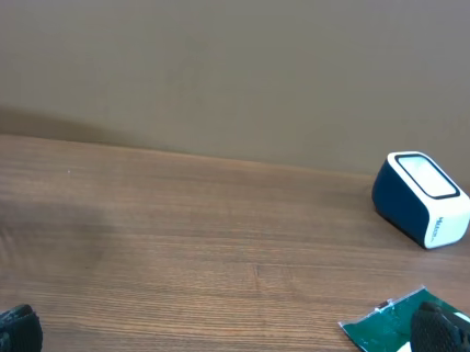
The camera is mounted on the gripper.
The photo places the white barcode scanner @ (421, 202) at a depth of 0.45 m.
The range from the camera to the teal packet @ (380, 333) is 0.33 m.
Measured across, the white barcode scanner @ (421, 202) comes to 0.14 m.
